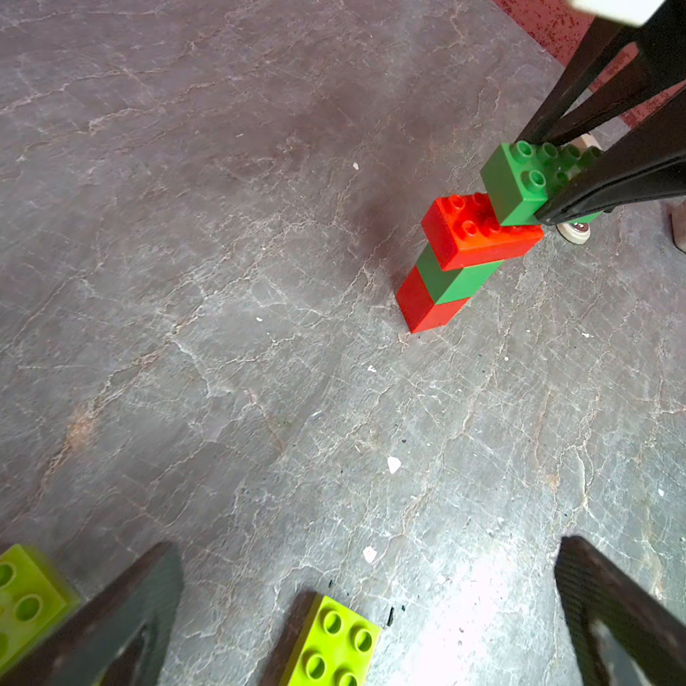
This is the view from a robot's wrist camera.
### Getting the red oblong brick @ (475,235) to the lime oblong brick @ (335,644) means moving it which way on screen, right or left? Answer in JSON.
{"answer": "left"}

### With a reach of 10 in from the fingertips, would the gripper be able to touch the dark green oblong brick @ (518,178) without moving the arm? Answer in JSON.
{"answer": true}

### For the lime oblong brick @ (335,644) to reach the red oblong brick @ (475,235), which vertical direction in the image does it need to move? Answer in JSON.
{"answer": "up"}

